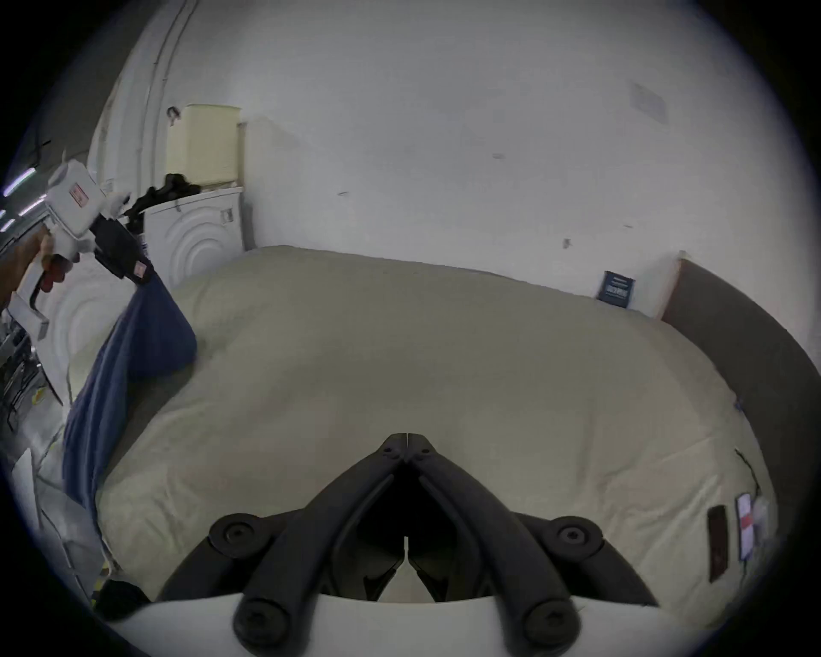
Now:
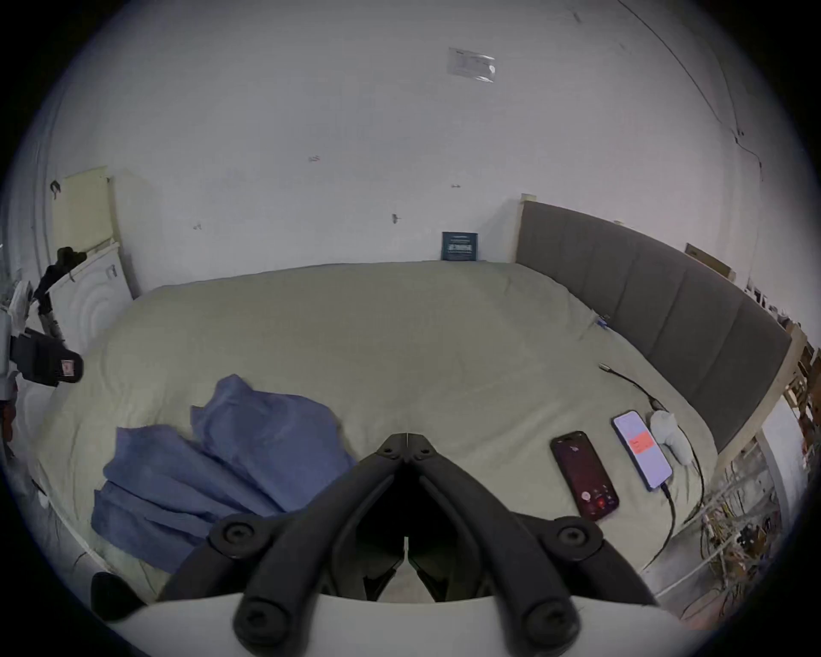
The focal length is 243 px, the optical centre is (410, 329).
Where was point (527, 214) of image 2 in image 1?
[683, 273]
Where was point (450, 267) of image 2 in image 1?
[610, 310]
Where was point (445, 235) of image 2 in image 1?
[608, 275]
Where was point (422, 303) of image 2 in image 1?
[609, 347]
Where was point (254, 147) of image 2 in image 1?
[426, 126]
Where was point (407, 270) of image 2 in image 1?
[574, 303]
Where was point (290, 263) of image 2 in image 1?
[442, 260]
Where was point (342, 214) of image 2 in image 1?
[513, 223]
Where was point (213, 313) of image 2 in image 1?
[363, 292]
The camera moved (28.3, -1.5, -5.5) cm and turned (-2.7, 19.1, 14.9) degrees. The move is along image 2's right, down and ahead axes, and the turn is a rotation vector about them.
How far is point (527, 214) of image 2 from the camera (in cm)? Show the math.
Same point in image 1: (683, 273)
Lens distortion: too large to triangulate
Estimated depth ≈ 93.9 cm
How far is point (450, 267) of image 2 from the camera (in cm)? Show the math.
Same point in image 1: (610, 310)
Lens distortion: too large to triangulate
Estimated depth ≈ 98.0 cm
